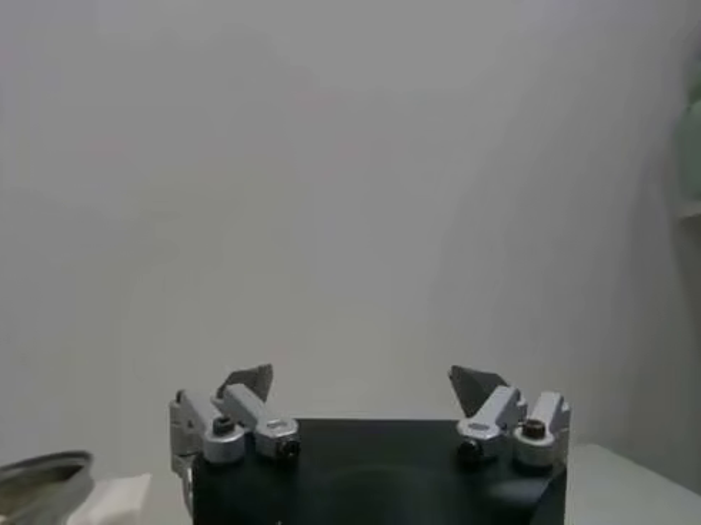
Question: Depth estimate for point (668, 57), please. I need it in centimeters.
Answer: 73.6 cm

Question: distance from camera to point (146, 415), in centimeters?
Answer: 61.9 cm

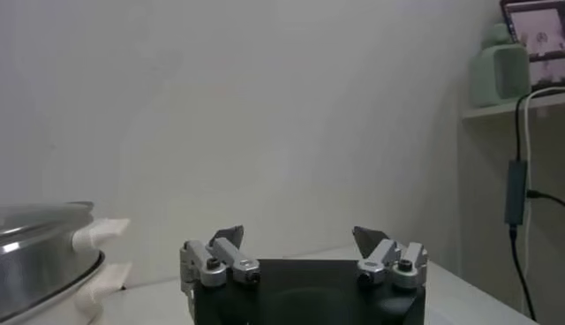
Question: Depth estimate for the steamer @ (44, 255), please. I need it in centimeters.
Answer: 26.0 cm

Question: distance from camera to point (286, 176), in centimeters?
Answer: 67.6 cm

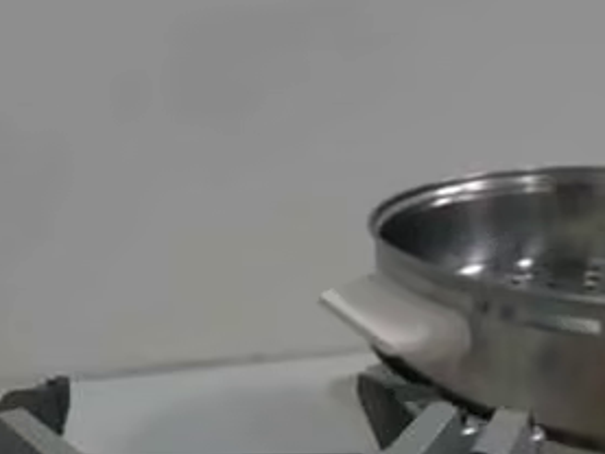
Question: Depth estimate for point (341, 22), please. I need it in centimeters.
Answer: 70.3 cm

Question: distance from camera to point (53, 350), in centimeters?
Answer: 73.1 cm

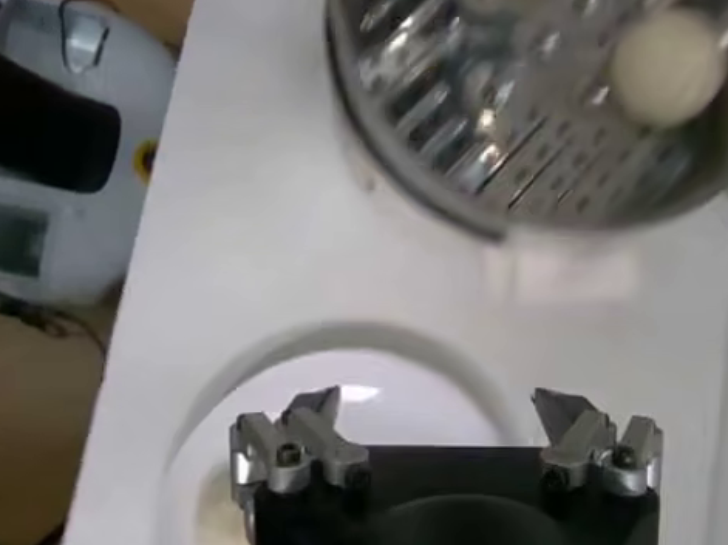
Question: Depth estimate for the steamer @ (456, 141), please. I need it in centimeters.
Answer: 34.0 cm

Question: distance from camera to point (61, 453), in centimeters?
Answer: 116.4 cm

